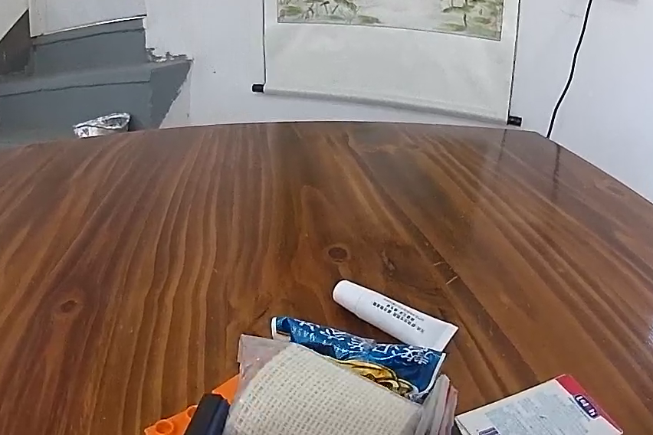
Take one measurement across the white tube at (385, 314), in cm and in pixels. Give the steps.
Physical size ~ 7.7 cm
Edges: (333, 292), (448, 342)
Size in the image = sqrt((448 - 333)**2 + (342 - 292)**2) = 125 px
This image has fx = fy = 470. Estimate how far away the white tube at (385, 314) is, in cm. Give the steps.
Distance from the camera = focal length * physical size / size in the image = 470 * 7.7 / 125 = 29.0 cm
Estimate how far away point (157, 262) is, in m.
0.35
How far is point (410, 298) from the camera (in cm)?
31.6
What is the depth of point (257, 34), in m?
1.29
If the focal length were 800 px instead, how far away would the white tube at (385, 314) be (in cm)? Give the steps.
Distance from the camera = focal length * physical size / size in the image = 800 * 7.7 / 125 = 49.3 cm
